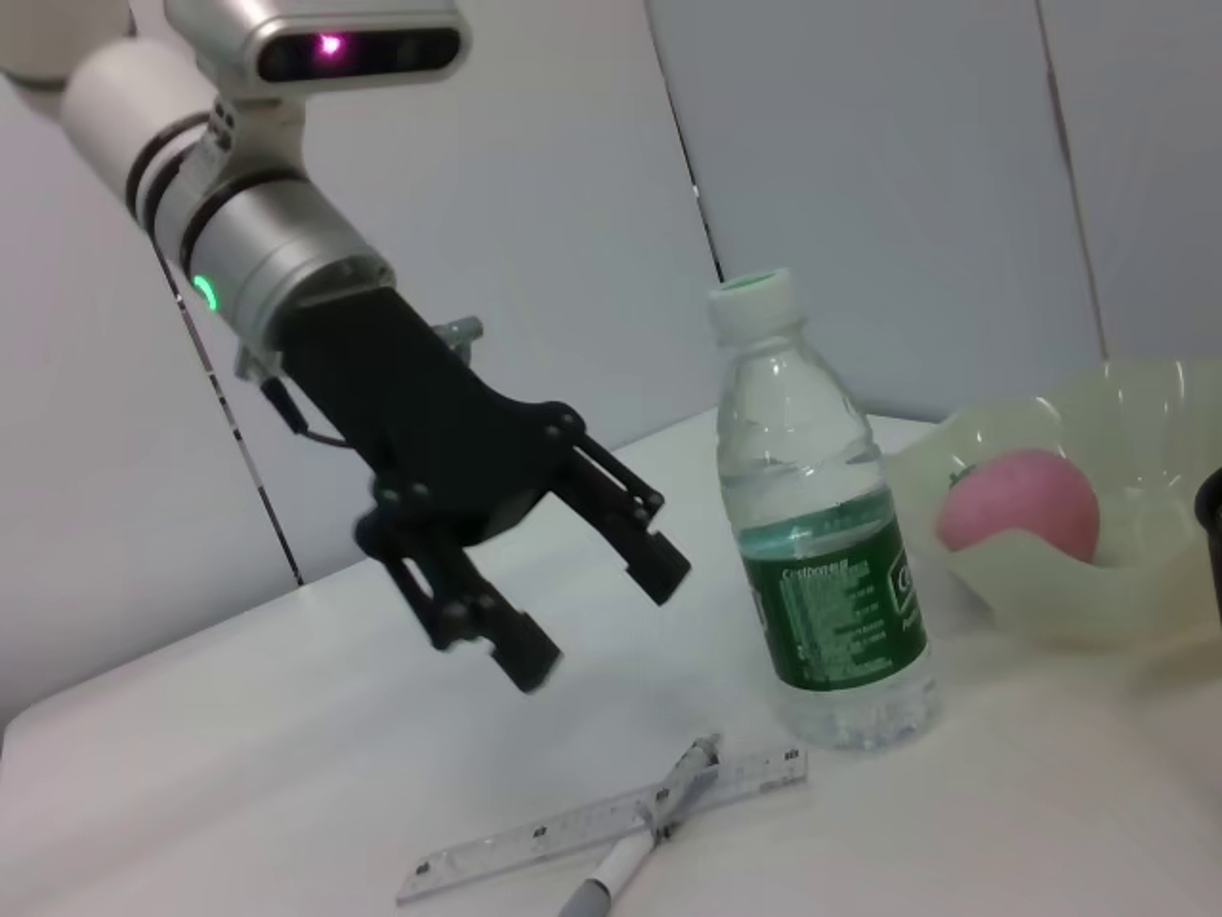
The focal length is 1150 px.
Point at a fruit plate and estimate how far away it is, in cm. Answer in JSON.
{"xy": [1138, 425], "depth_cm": 56.3}
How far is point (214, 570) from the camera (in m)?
0.827
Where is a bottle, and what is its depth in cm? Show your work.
Position in the image: (799, 459)
Edge pixels: (751, 275), (871, 750)
Size in pixels = sqrt((871 - 751)^2 + (750 - 275)^2) = 490 px
Actual size: about 17.9 cm
Distance = focal length * actual size / size in pixels = 1150 * 17.9 / 490 = 42.0 cm
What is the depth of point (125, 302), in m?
0.777
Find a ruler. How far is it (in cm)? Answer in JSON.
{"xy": [766, 772], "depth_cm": 43.5}
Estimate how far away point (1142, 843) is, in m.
0.343
